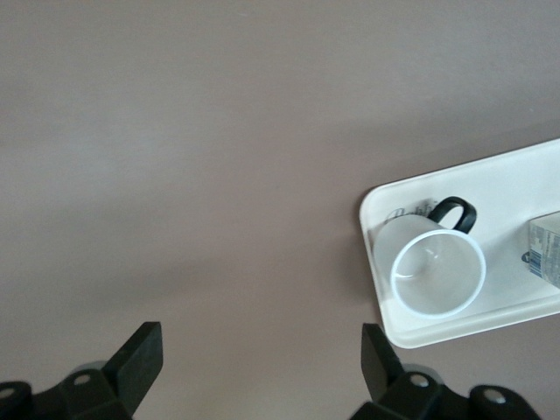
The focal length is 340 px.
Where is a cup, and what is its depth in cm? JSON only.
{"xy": [432, 264], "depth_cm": 42.1}
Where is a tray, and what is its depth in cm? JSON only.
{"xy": [512, 188], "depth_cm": 40.2}
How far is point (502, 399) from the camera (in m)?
0.093
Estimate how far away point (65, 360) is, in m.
0.451
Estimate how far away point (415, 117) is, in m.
0.385
